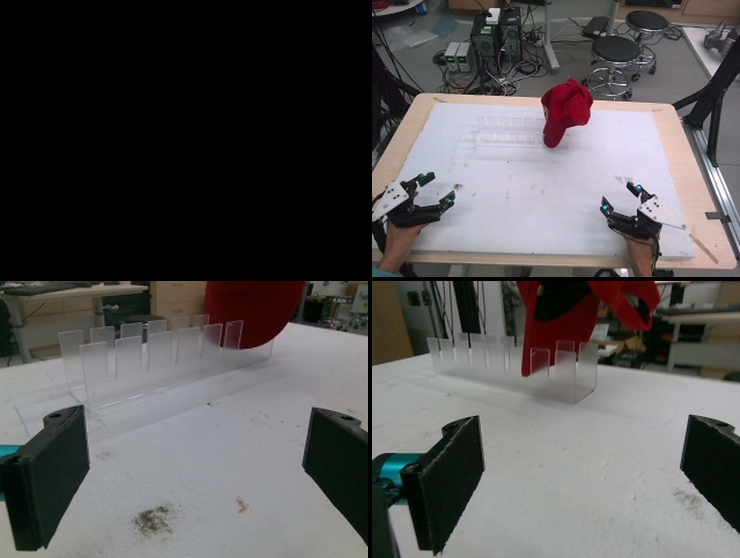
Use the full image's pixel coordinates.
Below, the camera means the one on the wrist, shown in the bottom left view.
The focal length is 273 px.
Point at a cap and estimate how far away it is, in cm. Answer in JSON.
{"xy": [256, 295], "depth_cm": 35.0}
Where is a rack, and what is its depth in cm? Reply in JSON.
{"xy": [154, 360], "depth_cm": 29.9}
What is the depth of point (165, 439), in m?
0.236
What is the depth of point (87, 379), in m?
0.260
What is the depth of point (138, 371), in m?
0.292
